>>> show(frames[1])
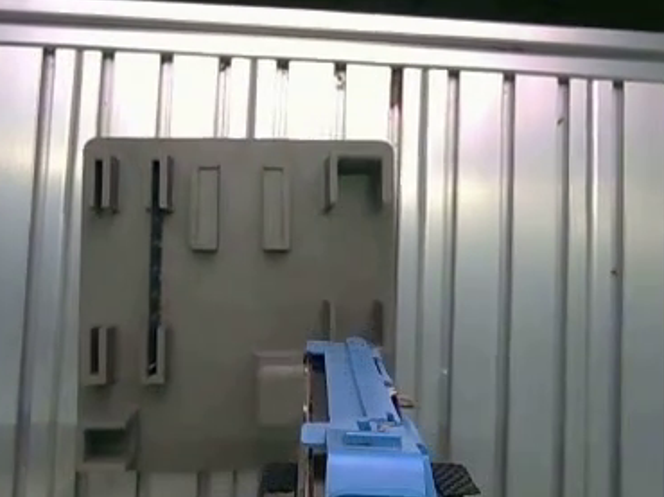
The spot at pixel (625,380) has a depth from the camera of 50.0 cm.
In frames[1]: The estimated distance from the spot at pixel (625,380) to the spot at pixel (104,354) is 35.1 cm.
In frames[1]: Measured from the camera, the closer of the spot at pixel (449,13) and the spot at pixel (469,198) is the spot at pixel (469,198).
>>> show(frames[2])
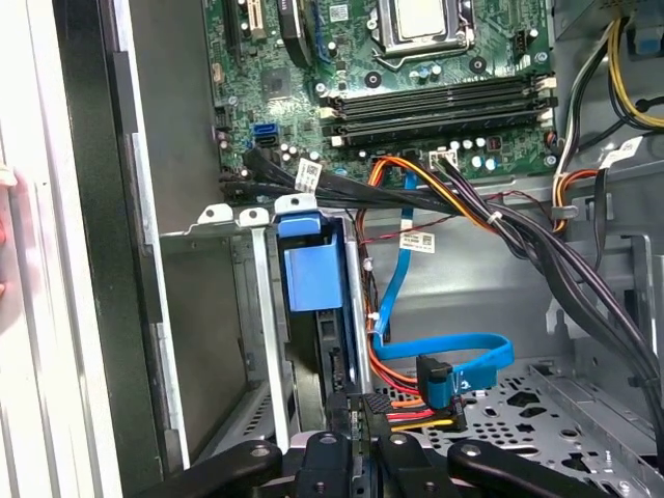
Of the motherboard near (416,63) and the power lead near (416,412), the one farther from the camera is the motherboard.
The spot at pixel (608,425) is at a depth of 21.4 cm.
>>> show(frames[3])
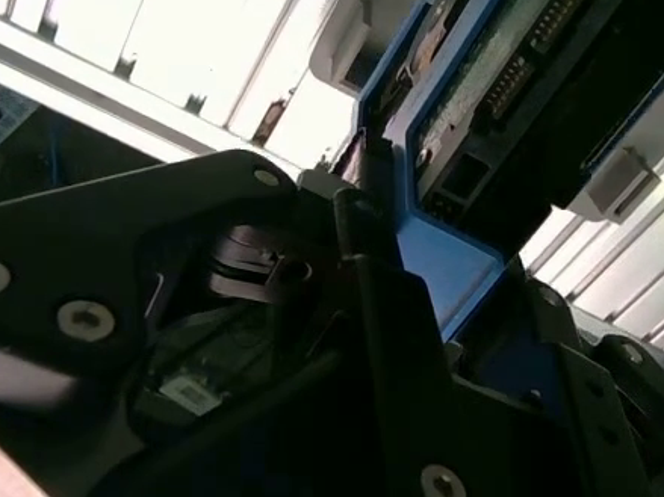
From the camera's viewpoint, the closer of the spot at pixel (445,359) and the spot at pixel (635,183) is the spot at pixel (445,359).
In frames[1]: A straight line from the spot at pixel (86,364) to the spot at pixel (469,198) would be 27.6 cm long.
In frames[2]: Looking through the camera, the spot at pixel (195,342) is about 23.6 cm away.
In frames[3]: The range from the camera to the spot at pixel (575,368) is 9.9 cm.
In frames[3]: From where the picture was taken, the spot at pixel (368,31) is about 26.7 cm away.
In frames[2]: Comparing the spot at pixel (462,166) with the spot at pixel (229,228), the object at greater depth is the spot at pixel (462,166).
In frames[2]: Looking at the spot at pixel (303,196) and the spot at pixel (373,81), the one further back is the spot at pixel (373,81).
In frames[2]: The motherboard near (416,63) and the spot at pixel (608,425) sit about 25.7 cm from each other.
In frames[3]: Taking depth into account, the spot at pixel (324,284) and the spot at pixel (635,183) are 28.1 cm apart.
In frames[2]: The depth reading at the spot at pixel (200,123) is 28.1 cm.
